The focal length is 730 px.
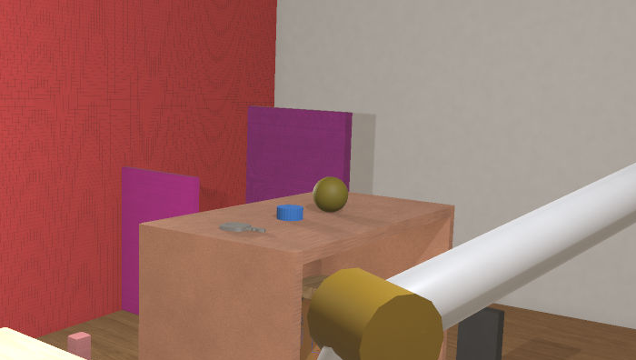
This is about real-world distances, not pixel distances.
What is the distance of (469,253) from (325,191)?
1.159 ft

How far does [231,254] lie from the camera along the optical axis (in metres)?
0.652

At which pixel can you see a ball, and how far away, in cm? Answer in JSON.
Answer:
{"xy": [330, 195], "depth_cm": 79.4}

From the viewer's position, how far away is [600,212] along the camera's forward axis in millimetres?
522

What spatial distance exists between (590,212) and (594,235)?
1.7 cm

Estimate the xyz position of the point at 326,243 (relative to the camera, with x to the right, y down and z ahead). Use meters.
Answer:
(0.008, 0.057, 0.657)

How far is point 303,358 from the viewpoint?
0.840 metres

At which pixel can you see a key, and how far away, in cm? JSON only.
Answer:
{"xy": [239, 227], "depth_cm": 69.6}

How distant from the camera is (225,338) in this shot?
26.15 inches

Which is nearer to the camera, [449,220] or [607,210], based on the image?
[607,210]

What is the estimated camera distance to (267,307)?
63.4 cm

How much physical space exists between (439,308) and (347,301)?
0.057m

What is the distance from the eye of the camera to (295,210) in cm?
75.7

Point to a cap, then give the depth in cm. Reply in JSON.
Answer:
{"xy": [290, 213], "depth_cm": 75.5}

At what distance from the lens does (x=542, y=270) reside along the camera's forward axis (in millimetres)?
485

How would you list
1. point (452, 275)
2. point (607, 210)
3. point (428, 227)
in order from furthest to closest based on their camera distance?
point (428, 227), point (607, 210), point (452, 275)

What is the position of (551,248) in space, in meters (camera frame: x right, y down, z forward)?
(0.157, 0.046, 0.486)

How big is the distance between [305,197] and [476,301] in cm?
48.9

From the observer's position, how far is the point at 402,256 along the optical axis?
92.7 centimetres

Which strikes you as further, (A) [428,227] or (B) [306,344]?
(A) [428,227]
